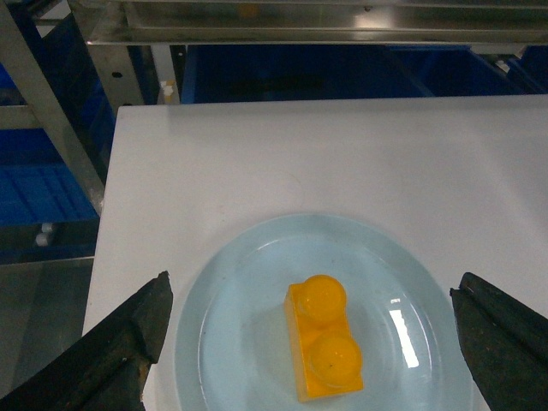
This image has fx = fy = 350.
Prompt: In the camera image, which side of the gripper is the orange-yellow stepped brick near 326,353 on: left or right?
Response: right

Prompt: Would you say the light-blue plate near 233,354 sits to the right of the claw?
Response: no

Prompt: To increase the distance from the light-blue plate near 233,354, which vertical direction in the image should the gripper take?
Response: up

